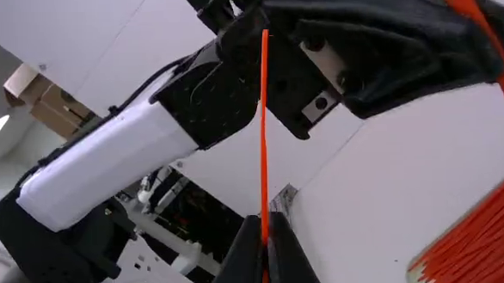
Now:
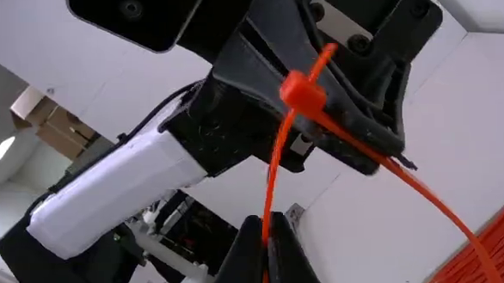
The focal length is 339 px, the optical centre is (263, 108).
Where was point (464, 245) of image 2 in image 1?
[452, 226]
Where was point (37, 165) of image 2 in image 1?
[31, 144]
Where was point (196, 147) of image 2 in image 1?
[189, 122]
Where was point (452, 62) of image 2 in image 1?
hidden
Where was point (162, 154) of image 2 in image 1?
[152, 126]
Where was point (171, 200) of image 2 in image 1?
[166, 180]
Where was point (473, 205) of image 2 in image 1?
[463, 187]
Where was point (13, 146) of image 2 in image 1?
[7, 125]
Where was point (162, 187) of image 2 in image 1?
[152, 161]
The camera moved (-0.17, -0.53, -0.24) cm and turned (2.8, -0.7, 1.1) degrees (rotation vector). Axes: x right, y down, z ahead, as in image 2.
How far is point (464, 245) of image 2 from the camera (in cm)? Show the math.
Match in image 1: (452, 226)
Lens distortion: small
Without the rotation = (452, 226) rotated by (-2.8, 0.7, -1.1) degrees = (463, 242)
Disparity in y = 242 - 245 = -3 px, too small to triangulate
Depth ≈ 48.8 cm
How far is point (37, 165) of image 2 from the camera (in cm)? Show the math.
Match in image 1: (31, 144)
Lens distortion: small
Without the rotation = (31, 144) rotated by (-2.8, 0.7, -1.1) degrees = (36, 165)
Disparity in x = 36 - 37 = -1 px, too small to triangulate
Depth ≈ 512.5 cm
